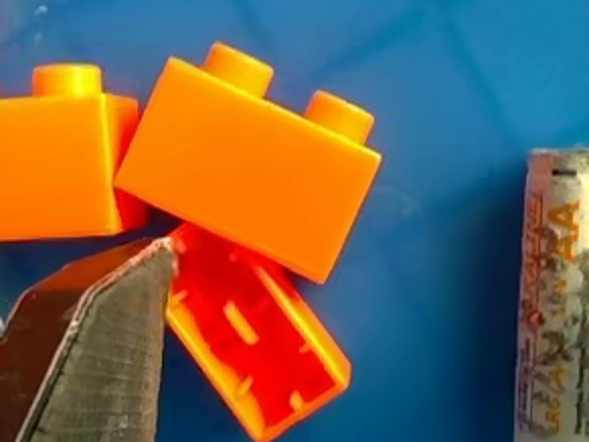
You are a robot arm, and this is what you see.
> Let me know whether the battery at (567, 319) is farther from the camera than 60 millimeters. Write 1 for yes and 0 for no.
1
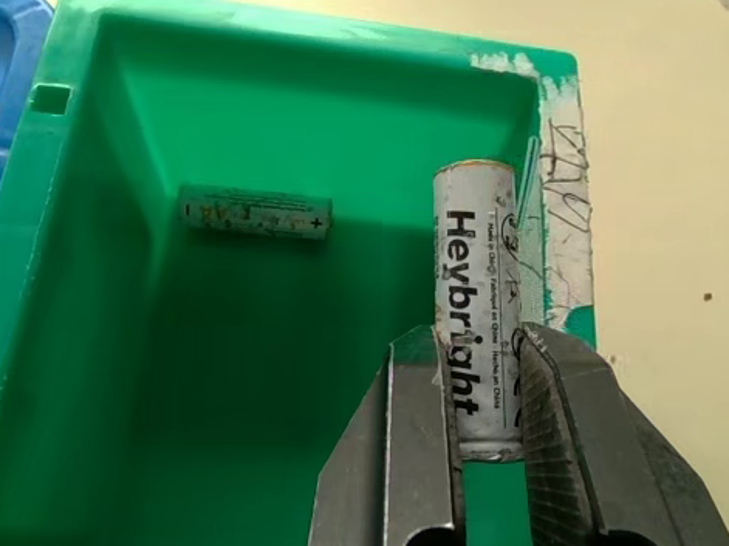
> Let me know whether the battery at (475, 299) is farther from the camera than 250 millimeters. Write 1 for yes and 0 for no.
0
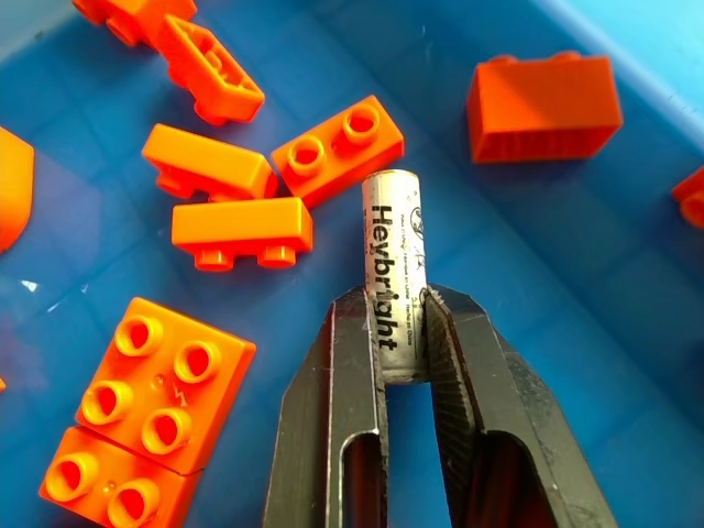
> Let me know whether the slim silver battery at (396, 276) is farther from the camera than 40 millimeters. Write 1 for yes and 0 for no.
1
